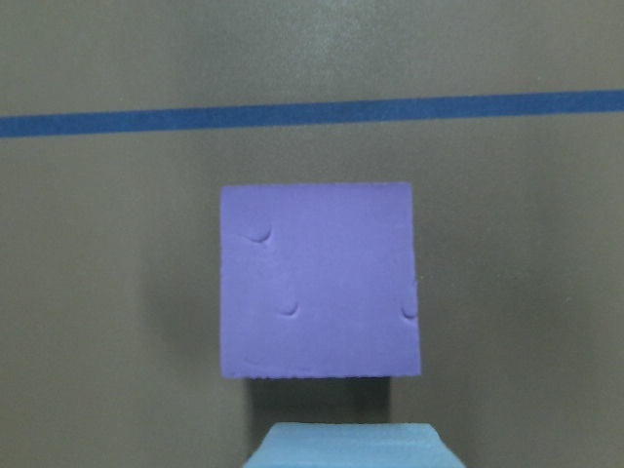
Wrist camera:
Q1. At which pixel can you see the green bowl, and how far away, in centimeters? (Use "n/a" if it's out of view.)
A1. n/a

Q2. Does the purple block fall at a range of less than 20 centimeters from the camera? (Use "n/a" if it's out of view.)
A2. Yes.

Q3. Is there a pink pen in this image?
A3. No.

